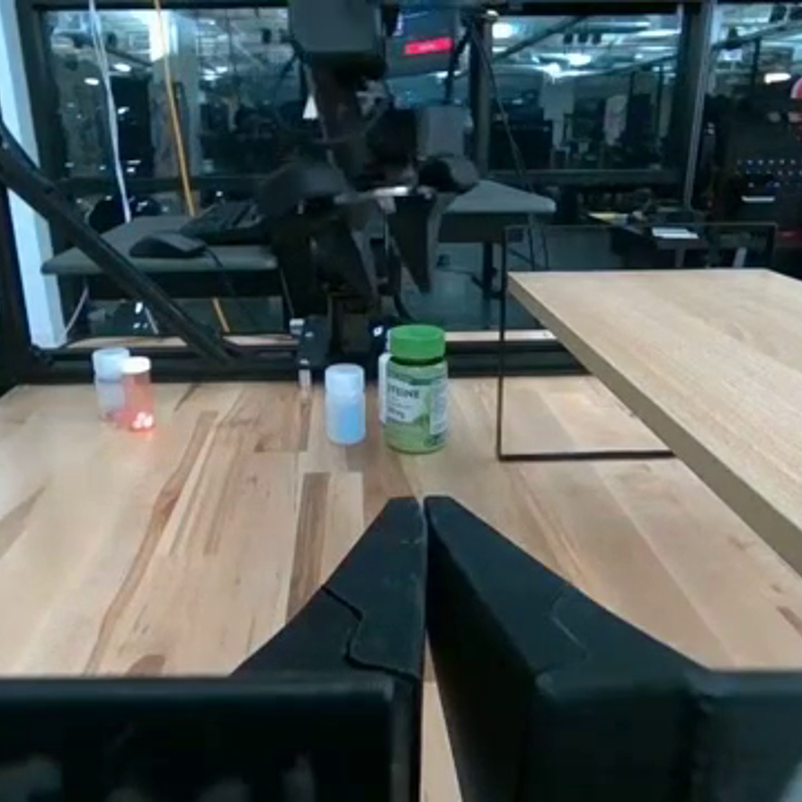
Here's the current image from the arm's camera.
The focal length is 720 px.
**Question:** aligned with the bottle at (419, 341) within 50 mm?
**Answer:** No.

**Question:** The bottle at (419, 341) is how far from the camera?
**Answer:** 551 mm.

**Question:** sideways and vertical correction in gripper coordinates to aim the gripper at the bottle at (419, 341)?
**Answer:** Right by 34 mm and down by 95 mm.

